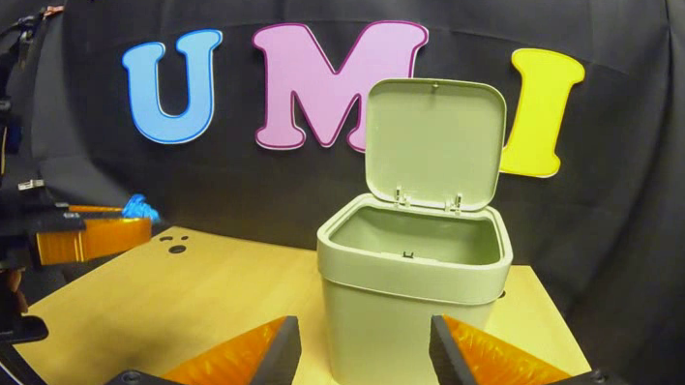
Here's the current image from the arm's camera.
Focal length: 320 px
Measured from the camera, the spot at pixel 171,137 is 68.9 cm away.
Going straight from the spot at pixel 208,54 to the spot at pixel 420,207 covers 58.3 cm.
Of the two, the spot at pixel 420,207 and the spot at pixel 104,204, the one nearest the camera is the spot at pixel 420,207.
